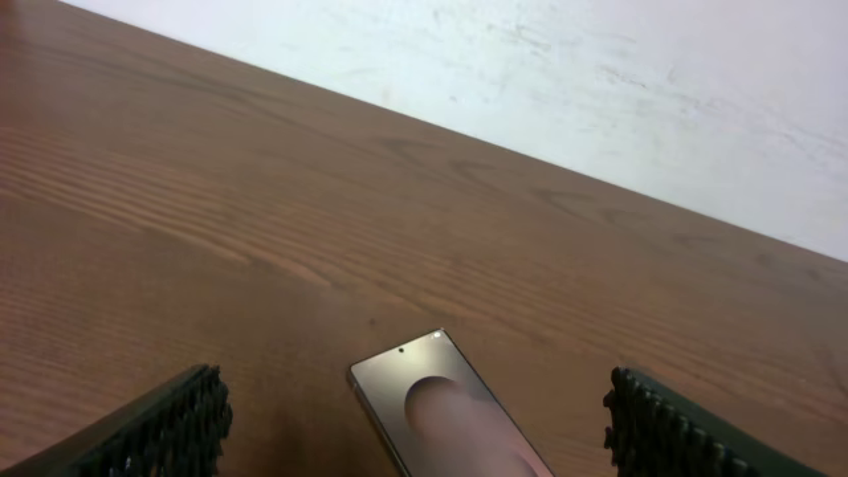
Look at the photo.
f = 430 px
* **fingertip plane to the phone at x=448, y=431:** 103 millimeters
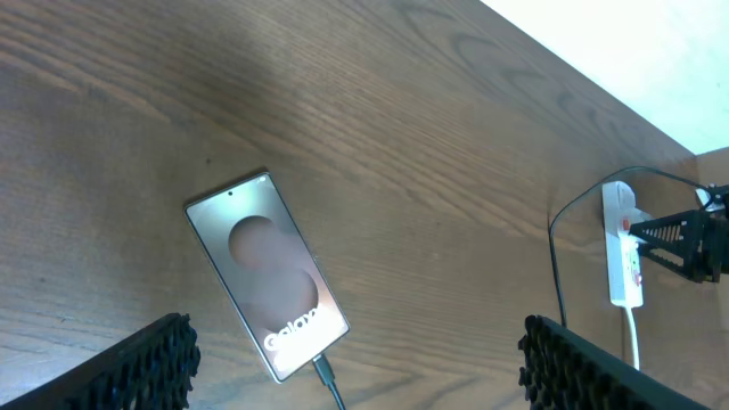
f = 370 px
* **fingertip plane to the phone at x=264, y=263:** 186 millimeters
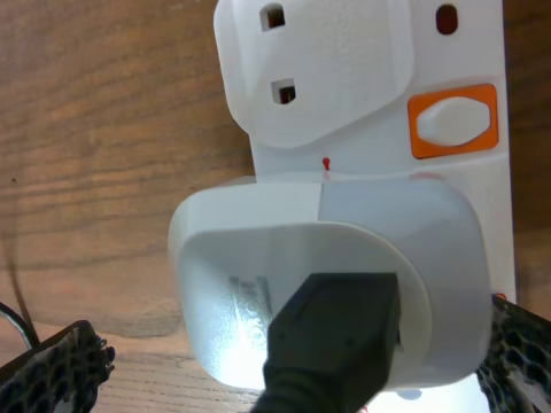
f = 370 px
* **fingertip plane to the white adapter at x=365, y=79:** 23 millimeters
